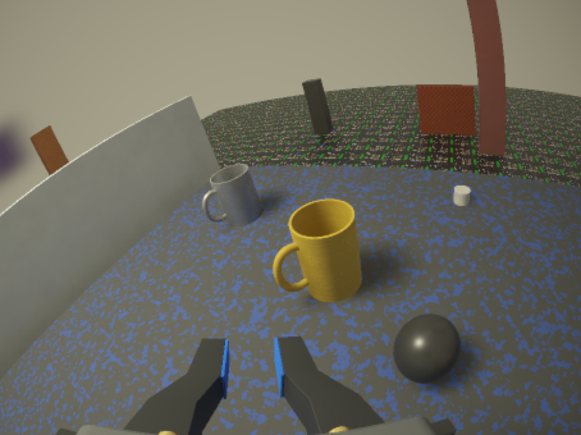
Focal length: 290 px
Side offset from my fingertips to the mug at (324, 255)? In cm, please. 8 cm to the right
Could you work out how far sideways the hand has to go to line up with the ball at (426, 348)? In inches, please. 6 in to the right
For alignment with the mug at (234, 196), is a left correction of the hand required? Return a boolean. true
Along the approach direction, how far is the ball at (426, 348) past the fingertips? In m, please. 0.08 m
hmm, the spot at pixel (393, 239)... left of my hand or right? right
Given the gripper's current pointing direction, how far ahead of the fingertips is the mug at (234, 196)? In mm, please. 430 mm
